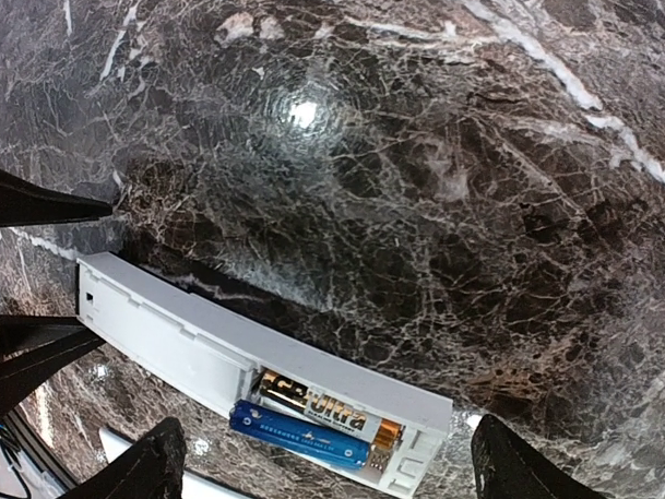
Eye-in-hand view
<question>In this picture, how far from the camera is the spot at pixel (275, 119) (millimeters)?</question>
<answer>115 millimeters.</answer>
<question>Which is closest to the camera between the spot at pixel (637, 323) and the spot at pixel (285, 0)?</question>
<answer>The spot at pixel (637, 323).</answer>
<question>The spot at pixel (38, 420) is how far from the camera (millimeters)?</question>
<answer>225 millimeters.</answer>
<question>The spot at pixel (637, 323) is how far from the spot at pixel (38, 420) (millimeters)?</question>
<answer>388 millimeters.</answer>
